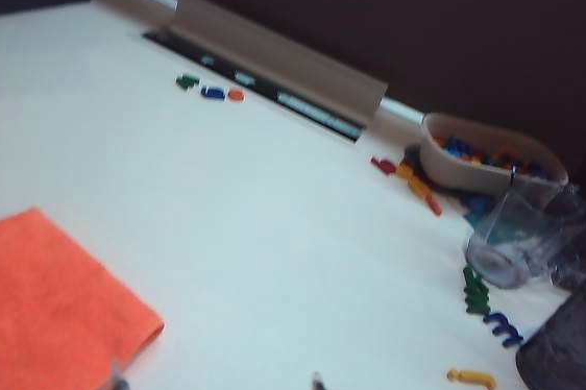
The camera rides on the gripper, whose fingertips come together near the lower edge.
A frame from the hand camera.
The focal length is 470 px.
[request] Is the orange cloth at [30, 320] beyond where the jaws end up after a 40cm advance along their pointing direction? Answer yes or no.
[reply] no
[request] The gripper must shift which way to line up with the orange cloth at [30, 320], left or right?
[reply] The answer is left.
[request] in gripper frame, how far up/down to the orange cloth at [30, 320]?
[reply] Move the gripper 15.7cm down.
